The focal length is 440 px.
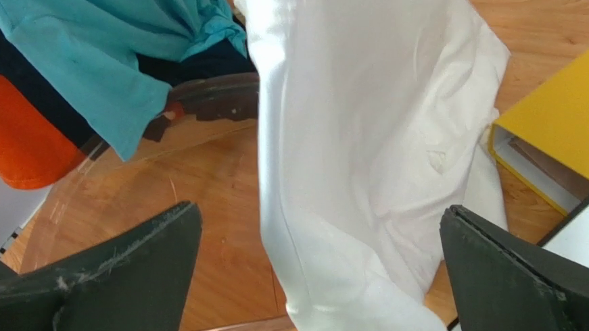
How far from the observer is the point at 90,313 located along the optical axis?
8.3 centimetres

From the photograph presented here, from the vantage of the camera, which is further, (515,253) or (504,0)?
(504,0)

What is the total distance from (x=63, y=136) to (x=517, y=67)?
61.8cm

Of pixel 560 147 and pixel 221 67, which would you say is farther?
pixel 221 67

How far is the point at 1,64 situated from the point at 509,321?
0.538 meters

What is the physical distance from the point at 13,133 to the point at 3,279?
323mm

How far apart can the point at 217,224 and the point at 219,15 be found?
362 mm

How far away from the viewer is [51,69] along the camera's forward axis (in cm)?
46.7

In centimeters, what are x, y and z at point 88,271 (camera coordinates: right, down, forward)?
(-4.0, 2.1, 8.8)

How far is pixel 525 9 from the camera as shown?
624 millimetres

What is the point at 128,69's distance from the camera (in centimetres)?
55.2

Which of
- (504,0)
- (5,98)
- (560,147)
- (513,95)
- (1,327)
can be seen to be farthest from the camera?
(504,0)

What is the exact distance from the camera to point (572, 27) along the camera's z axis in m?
0.578

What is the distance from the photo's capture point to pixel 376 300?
0.179 m

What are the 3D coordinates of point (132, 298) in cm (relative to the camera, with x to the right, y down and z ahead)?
(-3.6, 3.0, 9.9)

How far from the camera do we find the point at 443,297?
0.461 meters

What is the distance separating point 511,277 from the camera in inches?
3.51
